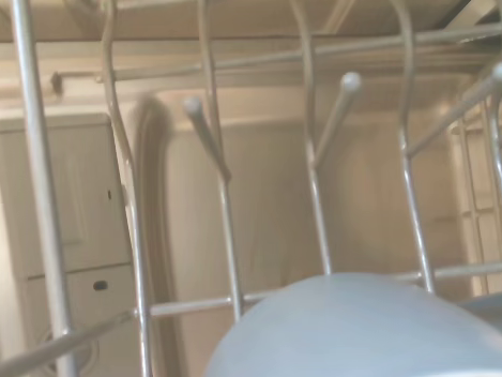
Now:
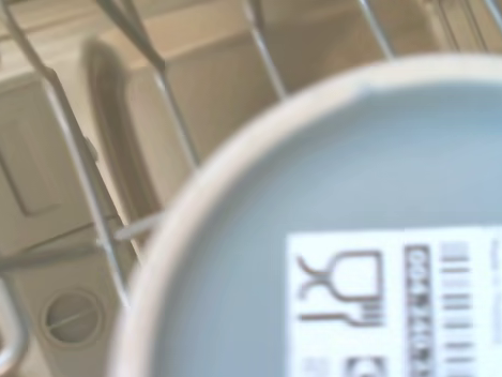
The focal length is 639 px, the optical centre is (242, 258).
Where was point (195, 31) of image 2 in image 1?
[243, 108]
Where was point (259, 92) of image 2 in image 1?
[288, 177]
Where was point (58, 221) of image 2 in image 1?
[78, 254]
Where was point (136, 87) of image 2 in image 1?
[178, 145]
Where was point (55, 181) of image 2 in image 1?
[85, 217]
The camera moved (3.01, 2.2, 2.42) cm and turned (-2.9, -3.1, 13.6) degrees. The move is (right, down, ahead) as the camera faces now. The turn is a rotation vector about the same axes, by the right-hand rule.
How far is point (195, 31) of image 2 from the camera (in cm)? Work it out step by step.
Match in image 1: (243, 108)
Lens distortion: small
Without the rotation = (243, 108) rotated by (2.9, 3.1, -13.6) degrees = (238, 74)
Parallax in x = 238 - 195 = 43 px
Pixels from centre = 238 - 242 = -4 px
Depth = (focal length × move right - pixels from centre × move ahead) / parallax = (639 × 3.01 - (-4) × 2.42) / 43 = (1923.39 - (-9.68)) / 43 = 1933.07 / 43 = 45.0 cm
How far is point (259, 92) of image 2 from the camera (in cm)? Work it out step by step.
Match in image 1: (288, 177)
Lens distortion: small
Without the rotation = (288, 177) rotated by (2.9, 3.1, -13.6) degrees = (299, 131)
Parallax in x = 299 - 259 = 40 px
Pixels from centre = 299 - 242 = 57 px
Depth = (focal length × move right - pixels from centre × move ahead) / parallax = (639 × 3.01 - 57 × 2.42) / 40 = (1923.39 - 137.94) / 40 = 1785.45 / 40 = 44.6 cm
